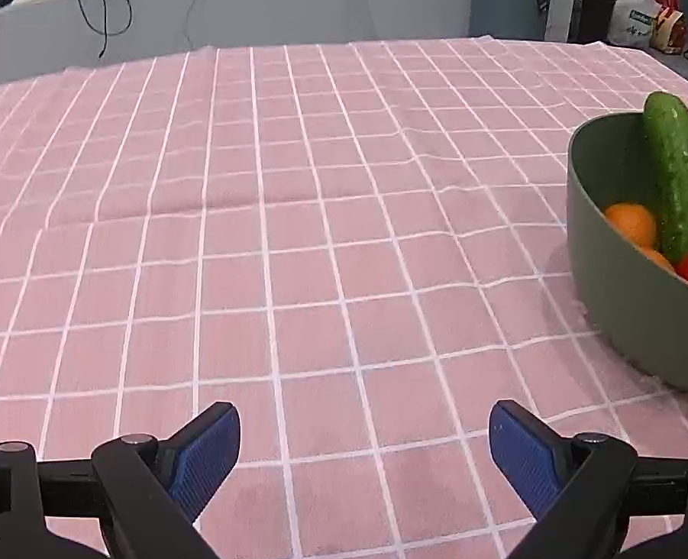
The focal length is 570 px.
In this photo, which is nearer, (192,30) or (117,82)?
(117,82)

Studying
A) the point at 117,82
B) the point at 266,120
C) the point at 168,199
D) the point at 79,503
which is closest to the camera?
the point at 79,503

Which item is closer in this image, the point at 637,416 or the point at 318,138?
the point at 637,416

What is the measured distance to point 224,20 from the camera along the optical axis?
1580 millimetres

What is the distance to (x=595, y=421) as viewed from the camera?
9.57 inches

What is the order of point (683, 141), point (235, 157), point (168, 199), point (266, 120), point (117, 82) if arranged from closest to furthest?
point (683, 141) → point (168, 199) → point (235, 157) → point (266, 120) → point (117, 82)

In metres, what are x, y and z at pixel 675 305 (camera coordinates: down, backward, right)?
(0.011, -0.207, 0.136)

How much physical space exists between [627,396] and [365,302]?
14.6 cm

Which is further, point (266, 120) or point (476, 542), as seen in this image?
point (266, 120)

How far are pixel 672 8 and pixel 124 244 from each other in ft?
8.11

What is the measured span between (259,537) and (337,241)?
187 mm

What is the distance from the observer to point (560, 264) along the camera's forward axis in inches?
12.81

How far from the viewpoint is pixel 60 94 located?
544 mm

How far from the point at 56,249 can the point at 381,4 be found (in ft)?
5.16

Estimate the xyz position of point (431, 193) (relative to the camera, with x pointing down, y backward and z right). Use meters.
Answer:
(-0.058, -0.380, 0.059)

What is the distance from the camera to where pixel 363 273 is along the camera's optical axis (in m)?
0.32

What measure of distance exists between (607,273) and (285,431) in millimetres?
160

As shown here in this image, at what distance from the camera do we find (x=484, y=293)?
0.31 metres

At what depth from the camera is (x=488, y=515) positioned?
21.2 centimetres

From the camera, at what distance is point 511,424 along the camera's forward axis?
135 millimetres

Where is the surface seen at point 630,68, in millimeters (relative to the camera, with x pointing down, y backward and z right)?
(-265, -614, 357)

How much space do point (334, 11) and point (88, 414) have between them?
1645 mm

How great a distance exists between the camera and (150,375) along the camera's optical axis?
0.877ft
